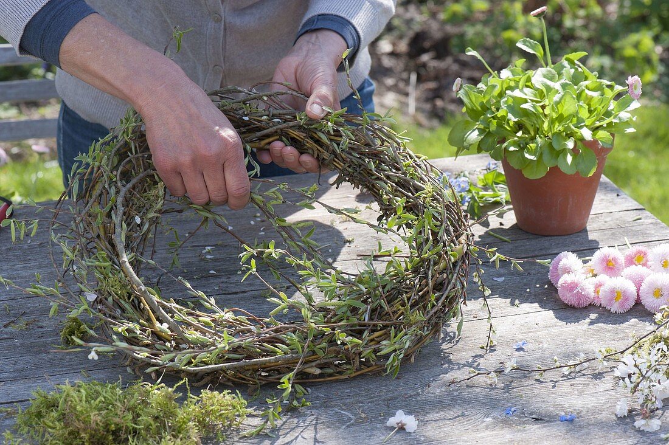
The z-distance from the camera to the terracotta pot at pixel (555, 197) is 1.189 metres.
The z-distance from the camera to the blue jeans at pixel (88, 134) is 1.396 metres.
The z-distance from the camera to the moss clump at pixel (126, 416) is 0.884 metres.
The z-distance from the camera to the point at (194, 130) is 1.053 metres.
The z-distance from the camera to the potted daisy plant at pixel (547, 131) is 1.138 metres.
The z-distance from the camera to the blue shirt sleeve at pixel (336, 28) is 1.260 metres.
